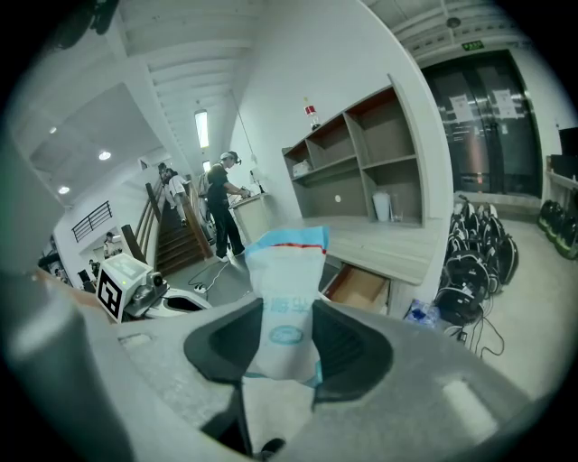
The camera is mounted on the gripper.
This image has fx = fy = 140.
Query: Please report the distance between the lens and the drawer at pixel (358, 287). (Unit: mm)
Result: I'd say 463 mm.
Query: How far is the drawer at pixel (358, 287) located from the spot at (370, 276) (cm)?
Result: I get 6.1 cm.
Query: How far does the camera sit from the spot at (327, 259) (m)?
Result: Looks like 0.598 m.
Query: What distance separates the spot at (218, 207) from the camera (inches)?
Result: Roughly 63.5 in from the viewpoint.
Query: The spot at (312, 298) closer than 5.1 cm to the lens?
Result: no
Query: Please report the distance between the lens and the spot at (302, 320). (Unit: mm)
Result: That's 94 mm.
